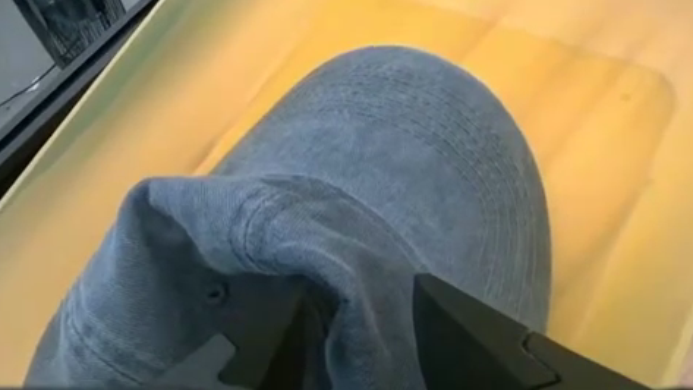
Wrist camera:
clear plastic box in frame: No
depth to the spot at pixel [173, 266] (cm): 11.9
